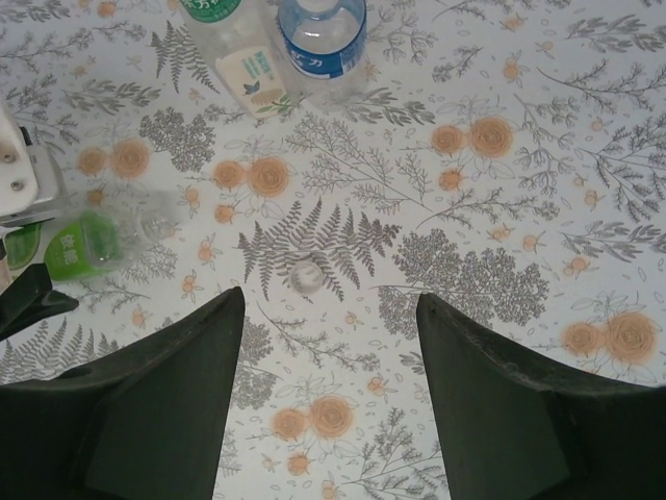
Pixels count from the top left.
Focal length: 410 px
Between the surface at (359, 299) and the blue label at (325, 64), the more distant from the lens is the surface at (359, 299).
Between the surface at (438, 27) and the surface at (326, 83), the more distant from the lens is the surface at (438, 27).
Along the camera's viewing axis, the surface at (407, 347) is fifteen inches out.
